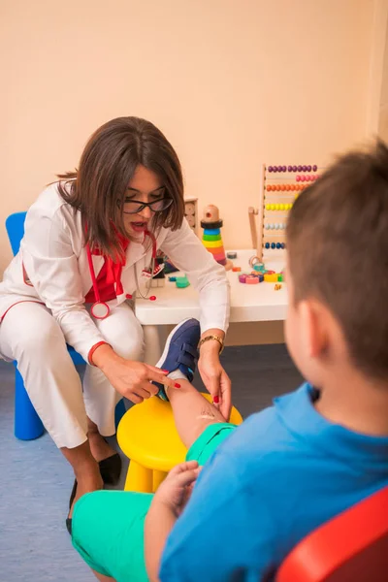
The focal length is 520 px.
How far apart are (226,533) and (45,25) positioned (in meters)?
1.76

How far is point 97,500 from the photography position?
85 cm

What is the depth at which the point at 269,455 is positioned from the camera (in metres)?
0.52

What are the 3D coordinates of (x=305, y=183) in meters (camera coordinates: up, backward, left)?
(0.39, -1.91, -0.41)

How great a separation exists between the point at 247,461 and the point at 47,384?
0.84 m

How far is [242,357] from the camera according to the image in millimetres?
2182

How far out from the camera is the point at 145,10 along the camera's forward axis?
1770mm

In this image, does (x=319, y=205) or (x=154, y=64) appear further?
(x=154, y=64)

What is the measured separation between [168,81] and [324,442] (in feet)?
5.31

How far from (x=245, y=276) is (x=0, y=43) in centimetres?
115

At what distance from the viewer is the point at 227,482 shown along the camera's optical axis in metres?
0.53

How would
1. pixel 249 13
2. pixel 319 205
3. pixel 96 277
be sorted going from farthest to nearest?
pixel 249 13 > pixel 96 277 > pixel 319 205

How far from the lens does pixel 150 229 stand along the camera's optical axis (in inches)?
53.6

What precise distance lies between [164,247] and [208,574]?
106cm

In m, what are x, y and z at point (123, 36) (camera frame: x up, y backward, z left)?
(0.87, -1.79, 0.24)

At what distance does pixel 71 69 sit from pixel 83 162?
0.77m

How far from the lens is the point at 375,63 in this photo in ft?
6.04

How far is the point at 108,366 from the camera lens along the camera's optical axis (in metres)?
1.22

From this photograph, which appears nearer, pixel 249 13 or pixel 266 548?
pixel 266 548

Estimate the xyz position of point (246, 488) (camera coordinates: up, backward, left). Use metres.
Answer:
(-0.20, -0.52, -0.05)

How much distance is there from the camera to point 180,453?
1.03 metres

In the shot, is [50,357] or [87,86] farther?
[87,86]

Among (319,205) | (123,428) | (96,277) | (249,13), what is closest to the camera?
(319,205)
